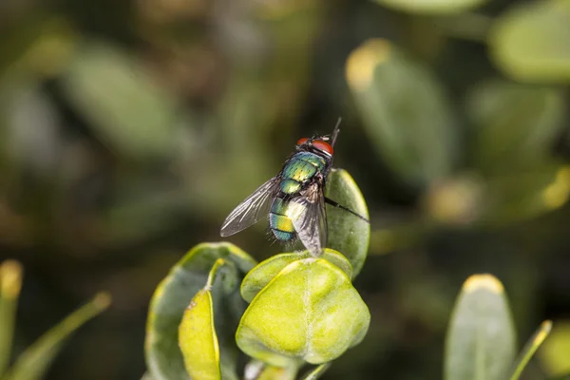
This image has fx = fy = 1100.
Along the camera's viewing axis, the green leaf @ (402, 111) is 10.8 centimetres out.
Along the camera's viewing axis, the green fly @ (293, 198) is 8.3 centimetres out.
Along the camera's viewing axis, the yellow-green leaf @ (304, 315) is 6.7 centimetres out.
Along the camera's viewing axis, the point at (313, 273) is 6.6 centimetres out.
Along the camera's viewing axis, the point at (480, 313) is 8.1 centimetres out.
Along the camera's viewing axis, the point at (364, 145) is 11.9 centimetres out.
